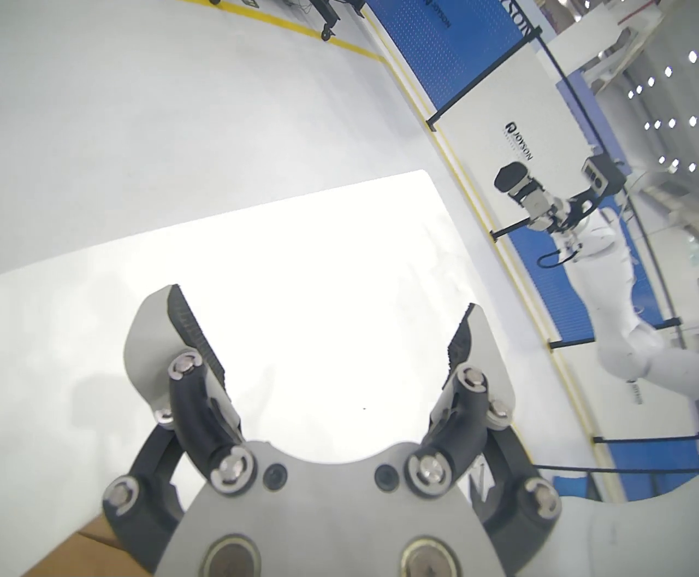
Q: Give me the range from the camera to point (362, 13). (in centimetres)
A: 277cm
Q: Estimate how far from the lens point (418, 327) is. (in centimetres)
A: 51cm
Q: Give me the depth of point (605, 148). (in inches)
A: 81in
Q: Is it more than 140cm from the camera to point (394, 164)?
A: yes
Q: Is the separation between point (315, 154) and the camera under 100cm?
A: no
